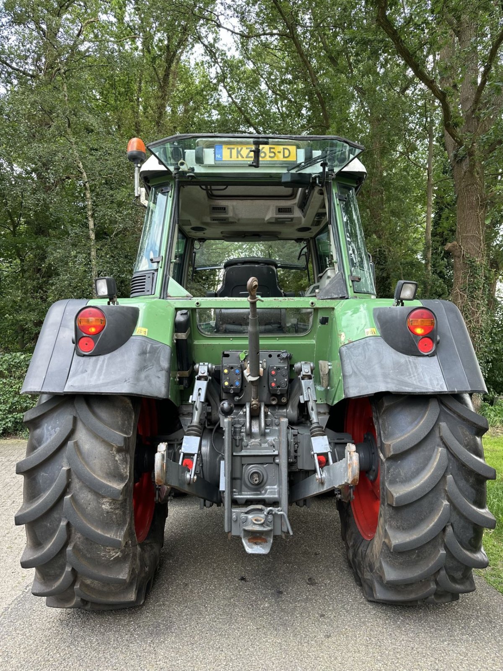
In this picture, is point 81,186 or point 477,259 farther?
point 81,186

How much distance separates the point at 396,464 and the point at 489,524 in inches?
20.2

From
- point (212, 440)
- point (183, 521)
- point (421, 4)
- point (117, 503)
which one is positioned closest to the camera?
point (117, 503)

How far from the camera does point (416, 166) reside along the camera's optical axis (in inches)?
526

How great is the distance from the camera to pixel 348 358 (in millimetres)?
2455

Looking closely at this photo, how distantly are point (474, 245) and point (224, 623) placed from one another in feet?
27.0

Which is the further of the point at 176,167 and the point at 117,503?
the point at 176,167

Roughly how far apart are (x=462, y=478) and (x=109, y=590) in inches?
70.6

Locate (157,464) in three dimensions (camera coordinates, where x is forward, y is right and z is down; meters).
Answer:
(2.20, -0.43, 0.59)

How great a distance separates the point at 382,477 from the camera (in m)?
2.34

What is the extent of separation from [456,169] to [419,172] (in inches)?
218

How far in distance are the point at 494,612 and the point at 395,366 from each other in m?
1.48

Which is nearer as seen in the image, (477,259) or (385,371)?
(385,371)

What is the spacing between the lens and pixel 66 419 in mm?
2307

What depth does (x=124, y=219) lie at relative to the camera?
1090cm

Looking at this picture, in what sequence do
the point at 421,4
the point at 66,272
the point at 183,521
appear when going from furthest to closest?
1. the point at 66,272
2. the point at 421,4
3. the point at 183,521

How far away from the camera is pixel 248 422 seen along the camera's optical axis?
2.65m

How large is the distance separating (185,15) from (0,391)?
10203 millimetres

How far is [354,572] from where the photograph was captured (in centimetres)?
288

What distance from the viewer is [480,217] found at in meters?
8.66

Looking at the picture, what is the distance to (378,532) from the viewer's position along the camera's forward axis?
242 centimetres

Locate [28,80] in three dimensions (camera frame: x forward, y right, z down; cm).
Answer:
(1116, -521, -595)

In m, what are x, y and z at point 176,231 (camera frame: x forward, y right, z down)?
(3.49, -0.55, -0.76)
